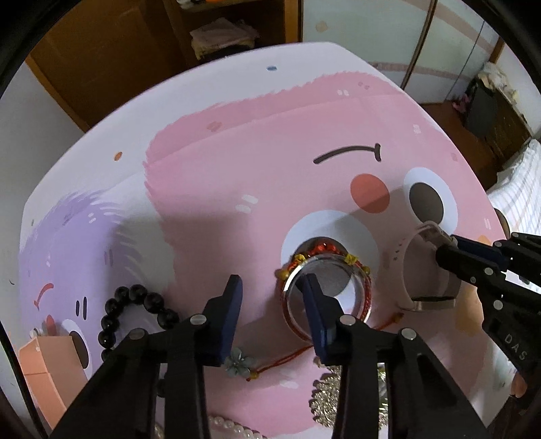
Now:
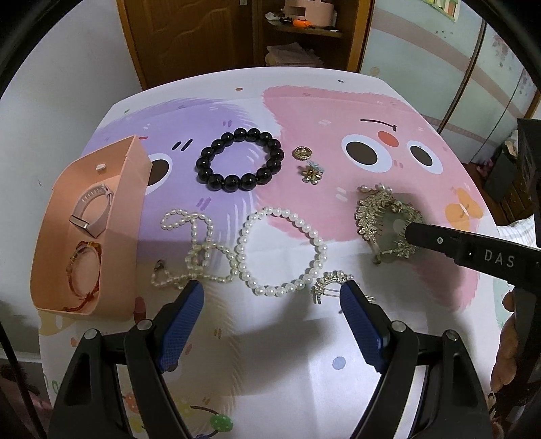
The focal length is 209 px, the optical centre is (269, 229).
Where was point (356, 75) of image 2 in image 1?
[296, 48]
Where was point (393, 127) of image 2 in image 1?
[375, 150]
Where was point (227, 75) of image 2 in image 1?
[110, 124]
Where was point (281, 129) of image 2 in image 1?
[174, 259]
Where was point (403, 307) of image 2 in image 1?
out of view
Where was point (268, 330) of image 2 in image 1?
out of view
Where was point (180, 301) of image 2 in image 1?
on the gripper
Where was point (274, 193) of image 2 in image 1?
hidden
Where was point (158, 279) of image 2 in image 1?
out of view
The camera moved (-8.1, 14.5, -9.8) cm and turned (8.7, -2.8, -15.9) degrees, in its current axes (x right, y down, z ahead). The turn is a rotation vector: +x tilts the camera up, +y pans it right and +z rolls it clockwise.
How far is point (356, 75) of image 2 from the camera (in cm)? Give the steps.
In image 1: (296, 48)
Lens distortion: too large to triangulate
Estimated depth ~ 35.9 cm
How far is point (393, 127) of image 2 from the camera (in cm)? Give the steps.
In image 1: (375, 150)
Lens distortion: too large to triangulate
Estimated depth ~ 25.7 cm
